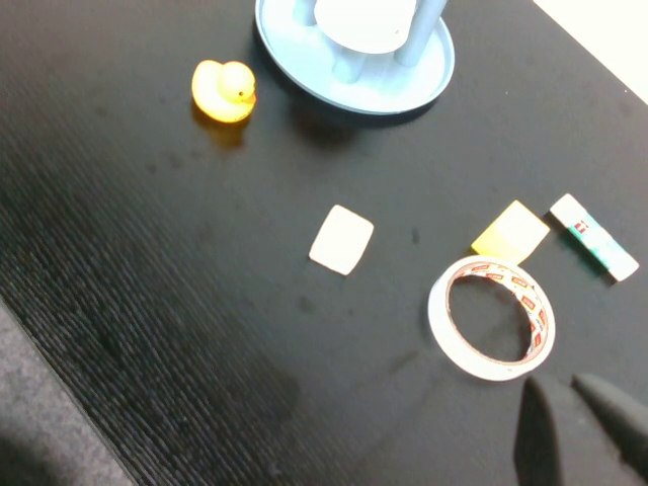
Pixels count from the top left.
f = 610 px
- How far away from the viewer does point (93, 469) sit in centimetres?
- I'd say 100.1 cm.
- How far is point (281, 256) from me, looking through this camera in centimetres?
- Somewhere near 46.3 cm.
- Distance of point (135, 75) from the lens in centimetres?
- 50.5 cm from the camera.
- Depth order question: does point (274, 219) come after point (550, 394) going away from the camera? Reply YES or NO.
- YES
- Please report the distance between the lens and point (197, 317). (Unit: centimetres)
- Depth: 42.2 cm.
- Depth estimate for point (416, 303), please. (Unit: centimetres)
- It's about 47.6 cm away.
- Report the point-to-point distance between point (274, 219) and point (550, 394). (Unit: centimetres)
- Looks like 38.4 cm.
